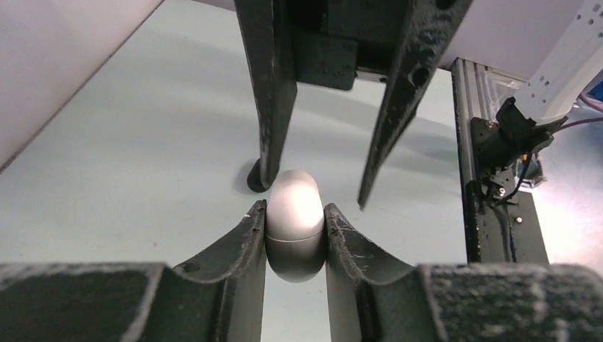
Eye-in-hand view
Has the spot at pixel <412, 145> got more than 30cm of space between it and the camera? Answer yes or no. yes
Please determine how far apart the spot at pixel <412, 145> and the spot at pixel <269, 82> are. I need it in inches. 19.5in
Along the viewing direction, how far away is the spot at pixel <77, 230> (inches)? 16.6in
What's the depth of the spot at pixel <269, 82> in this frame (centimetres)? 16.5cm
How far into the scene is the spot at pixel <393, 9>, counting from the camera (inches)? 5.8in
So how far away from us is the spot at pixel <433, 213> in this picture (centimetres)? 52.6cm
